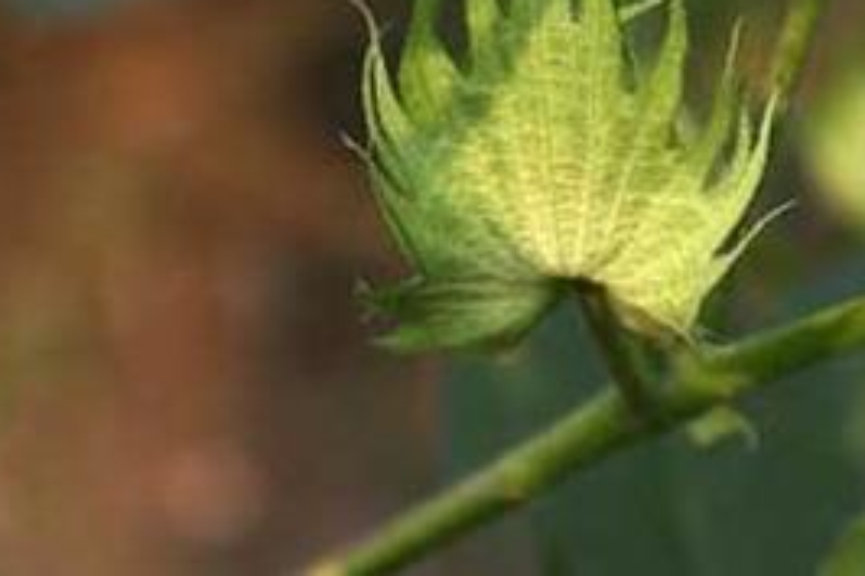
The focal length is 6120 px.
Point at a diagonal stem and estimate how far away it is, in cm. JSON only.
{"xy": [622, 356], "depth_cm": 46.2}
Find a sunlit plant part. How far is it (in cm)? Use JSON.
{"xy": [547, 144], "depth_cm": 44.1}
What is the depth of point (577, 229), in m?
0.443
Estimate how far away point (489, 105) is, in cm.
44.2
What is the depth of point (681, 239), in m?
0.442
